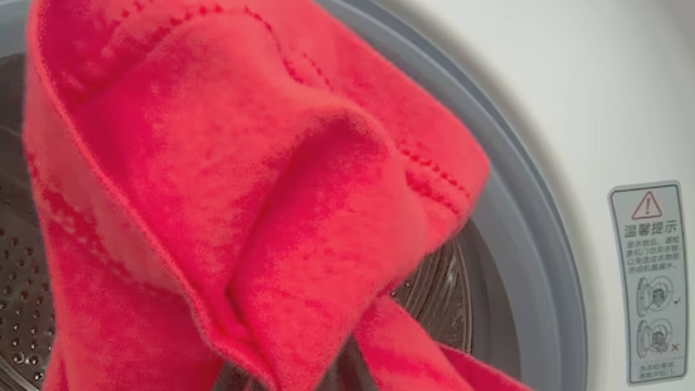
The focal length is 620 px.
How far off is the spot at pixel (x=674, y=25) from whoever took this picture? Report lengths in mm. Estimated at 207 millimeters.
How far from the camera would you say the spot at pixel (x=547, y=199) is? Report lengths in mm. Maybe 219 millimeters.
Looking at this photo, what's the depth of the spot at pixel (x=583, y=173)? Report lengths in mm. Roughly 221 millimeters.
